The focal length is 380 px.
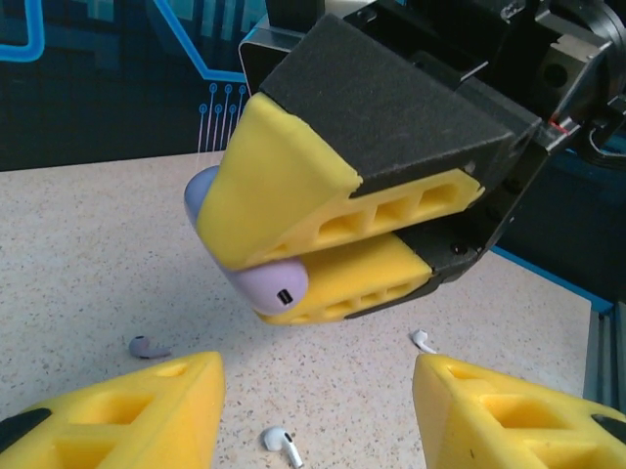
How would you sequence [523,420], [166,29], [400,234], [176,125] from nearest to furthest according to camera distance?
[523,420] < [400,234] < [166,29] < [176,125]

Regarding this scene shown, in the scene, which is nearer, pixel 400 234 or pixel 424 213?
pixel 424 213

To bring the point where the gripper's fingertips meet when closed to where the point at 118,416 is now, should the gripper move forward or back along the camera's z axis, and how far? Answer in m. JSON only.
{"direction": "back", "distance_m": 0.023}

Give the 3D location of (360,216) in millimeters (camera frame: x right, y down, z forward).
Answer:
(11, -4, 86)

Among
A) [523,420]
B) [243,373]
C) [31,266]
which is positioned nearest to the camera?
[523,420]

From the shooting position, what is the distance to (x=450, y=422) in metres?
0.070

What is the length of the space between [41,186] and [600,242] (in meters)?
0.857

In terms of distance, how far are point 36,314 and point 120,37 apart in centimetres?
42.1

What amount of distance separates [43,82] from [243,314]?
416mm

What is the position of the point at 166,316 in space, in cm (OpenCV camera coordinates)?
(-13.7, 7.7, 35.6)

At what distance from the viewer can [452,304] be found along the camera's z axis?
50.0 centimetres

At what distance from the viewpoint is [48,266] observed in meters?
0.374

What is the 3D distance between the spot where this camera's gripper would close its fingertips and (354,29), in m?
0.086

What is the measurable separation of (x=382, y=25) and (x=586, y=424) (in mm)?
108

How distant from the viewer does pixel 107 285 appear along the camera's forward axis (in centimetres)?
37.0

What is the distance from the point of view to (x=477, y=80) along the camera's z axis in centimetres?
9.5

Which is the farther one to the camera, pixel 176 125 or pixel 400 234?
pixel 176 125

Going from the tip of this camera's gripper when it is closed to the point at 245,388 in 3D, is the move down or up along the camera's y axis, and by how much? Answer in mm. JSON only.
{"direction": "down", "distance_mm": 92}

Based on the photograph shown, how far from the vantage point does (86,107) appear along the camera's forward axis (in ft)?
1.815

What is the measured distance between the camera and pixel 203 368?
8.0 cm

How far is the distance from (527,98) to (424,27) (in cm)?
3.4

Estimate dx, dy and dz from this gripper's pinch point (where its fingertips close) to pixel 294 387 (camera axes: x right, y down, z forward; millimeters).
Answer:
(-17, 96, 230)

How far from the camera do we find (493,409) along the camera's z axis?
0.069 metres

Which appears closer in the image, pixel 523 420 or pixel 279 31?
pixel 523 420

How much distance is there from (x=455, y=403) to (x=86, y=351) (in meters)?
0.318

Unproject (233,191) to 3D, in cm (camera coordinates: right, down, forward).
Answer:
(-1.8, -1.0, 8.8)

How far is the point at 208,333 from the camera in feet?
1.152
